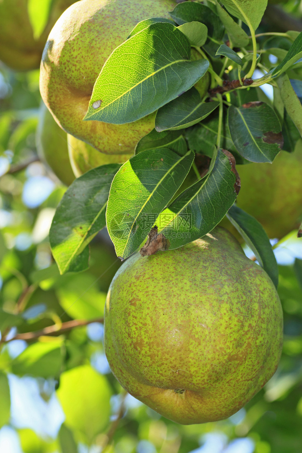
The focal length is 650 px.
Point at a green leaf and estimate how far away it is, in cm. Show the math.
Position in the image: (144, 74)
Edges: (84, 119), (189, 42)
Size in the image = sqrt((189 - 84)**2 + (119 - 42)**2) = 130 px
Real size ~ 5.8 cm
Distance from the camera = focal length * real size / size in the image = 650 * 5.8 / 130 = 29.0 cm
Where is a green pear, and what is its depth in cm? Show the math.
Position in the image: (192, 329)
Edges: (171, 418), (218, 227)
Size in the image = sqrt((218 - 171)**2 + (418 - 227)**2) = 197 px
Real size ~ 9.2 cm
Distance from the camera = focal length * real size / size in the image = 650 * 9.2 / 197 = 30.4 cm
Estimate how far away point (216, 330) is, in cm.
29.2
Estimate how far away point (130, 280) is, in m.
0.311
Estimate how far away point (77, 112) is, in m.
0.339
